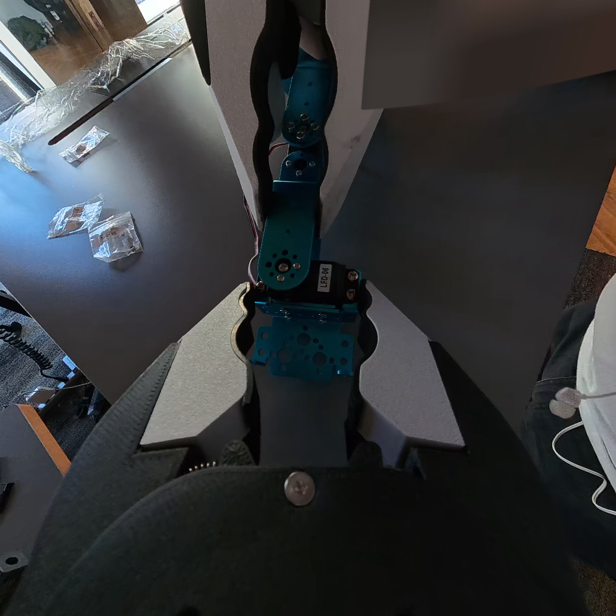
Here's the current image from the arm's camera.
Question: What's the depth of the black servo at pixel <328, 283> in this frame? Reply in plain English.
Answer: Around 132mm.

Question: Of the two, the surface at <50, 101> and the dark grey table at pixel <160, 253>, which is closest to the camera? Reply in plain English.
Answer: Closer: the dark grey table at pixel <160, 253>

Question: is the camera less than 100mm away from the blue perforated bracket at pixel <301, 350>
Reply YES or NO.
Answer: NO

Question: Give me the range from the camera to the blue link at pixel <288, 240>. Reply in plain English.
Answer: Depth: 128mm.

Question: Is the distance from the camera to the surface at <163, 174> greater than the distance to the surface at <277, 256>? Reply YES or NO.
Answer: YES

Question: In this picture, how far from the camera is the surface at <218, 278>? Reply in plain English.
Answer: The camera is 203mm from the surface at <218, 278>.

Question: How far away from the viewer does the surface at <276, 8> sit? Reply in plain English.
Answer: That's 97mm.

